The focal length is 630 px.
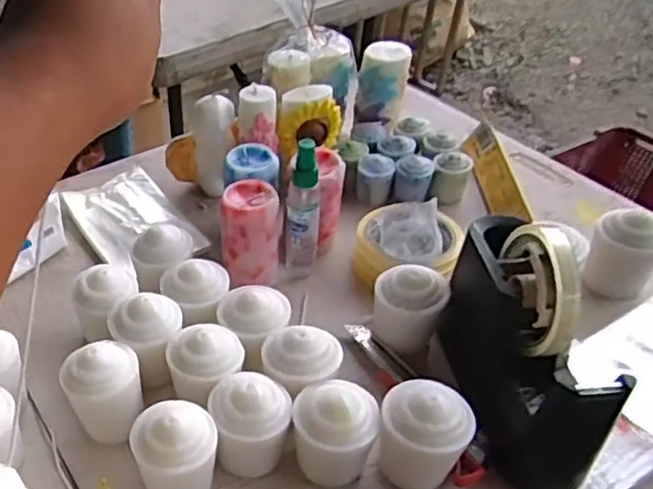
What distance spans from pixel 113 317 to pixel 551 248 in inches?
12.10

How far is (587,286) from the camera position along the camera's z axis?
0.625m

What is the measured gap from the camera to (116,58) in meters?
0.239

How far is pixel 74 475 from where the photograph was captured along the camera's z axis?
1.397 ft

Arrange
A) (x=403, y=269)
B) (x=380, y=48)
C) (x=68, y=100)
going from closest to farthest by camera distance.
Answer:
(x=68, y=100), (x=403, y=269), (x=380, y=48)

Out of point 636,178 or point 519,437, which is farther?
point 636,178

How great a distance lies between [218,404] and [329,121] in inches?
14.77

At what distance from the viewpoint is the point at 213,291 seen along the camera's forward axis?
0.512m

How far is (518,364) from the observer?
1.579 feet

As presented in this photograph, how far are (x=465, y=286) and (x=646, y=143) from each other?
4.736ft

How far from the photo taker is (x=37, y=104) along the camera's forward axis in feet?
0.683

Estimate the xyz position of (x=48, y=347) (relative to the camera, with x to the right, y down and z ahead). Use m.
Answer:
(-0.243, 0.089, 0.515)

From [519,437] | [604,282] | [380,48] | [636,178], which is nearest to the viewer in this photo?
[519,437]

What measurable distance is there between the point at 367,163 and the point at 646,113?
85.39 inches

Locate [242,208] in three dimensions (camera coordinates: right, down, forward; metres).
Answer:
(-0.074, -0.029, 0.546)

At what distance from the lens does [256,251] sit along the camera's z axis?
0.569 metres

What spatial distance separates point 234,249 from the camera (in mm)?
570

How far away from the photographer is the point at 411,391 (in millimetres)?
430

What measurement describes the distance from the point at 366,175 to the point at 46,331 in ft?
1.189

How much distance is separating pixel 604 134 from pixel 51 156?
1787mm

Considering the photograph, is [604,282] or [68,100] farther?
[604,282]

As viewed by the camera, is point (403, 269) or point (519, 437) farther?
point (403, 269)

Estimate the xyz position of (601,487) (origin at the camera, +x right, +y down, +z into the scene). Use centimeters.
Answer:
(18.2, 16.8, 46.4)
